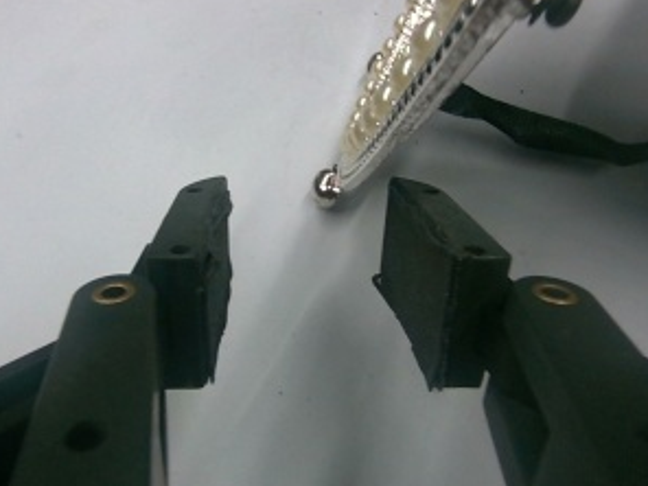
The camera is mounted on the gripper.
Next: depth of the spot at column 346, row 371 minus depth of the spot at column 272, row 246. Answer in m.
-0.023 metres.
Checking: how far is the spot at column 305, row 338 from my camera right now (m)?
0.127 metres, roughly.
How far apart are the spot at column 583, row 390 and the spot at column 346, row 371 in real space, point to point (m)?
0.069 metres
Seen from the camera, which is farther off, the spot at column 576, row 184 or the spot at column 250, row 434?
Probably the spot at column 576, row 184.
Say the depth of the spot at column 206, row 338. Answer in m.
The camera is 0.080 metres from the spot at column 206, row 338.
